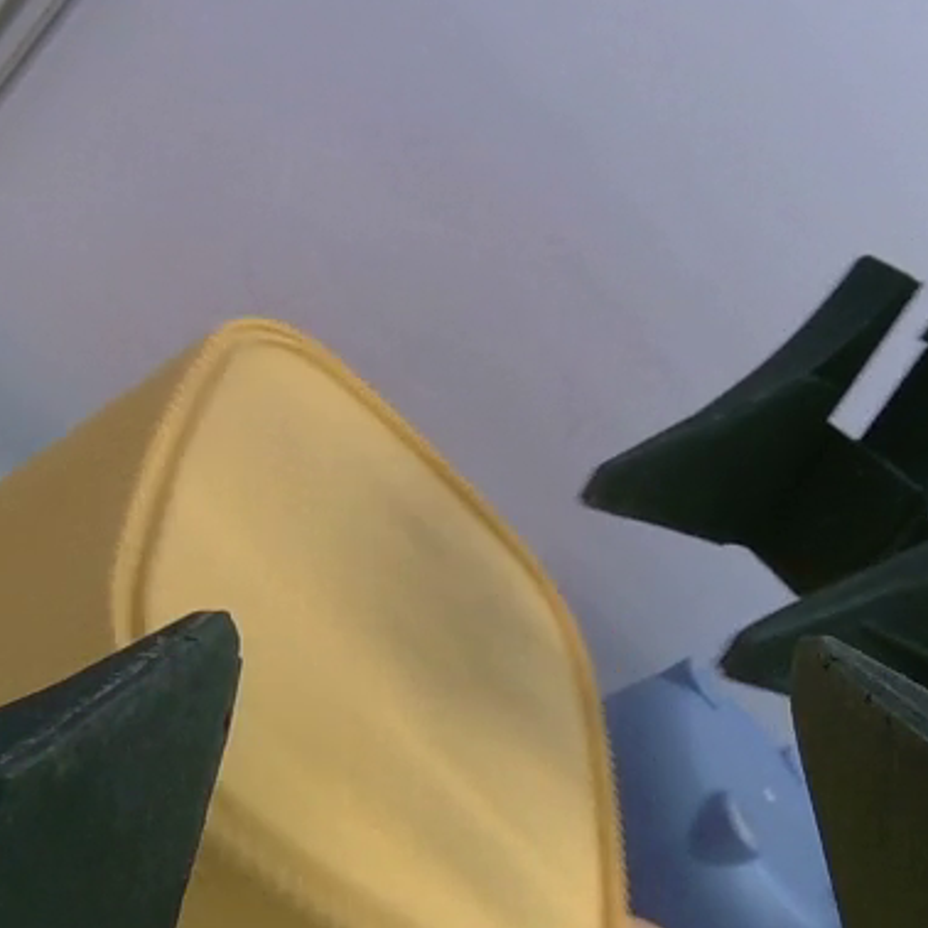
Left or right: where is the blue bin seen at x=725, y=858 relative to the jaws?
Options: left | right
right
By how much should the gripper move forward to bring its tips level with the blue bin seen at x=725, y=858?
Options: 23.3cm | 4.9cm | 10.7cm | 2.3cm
10.7cm
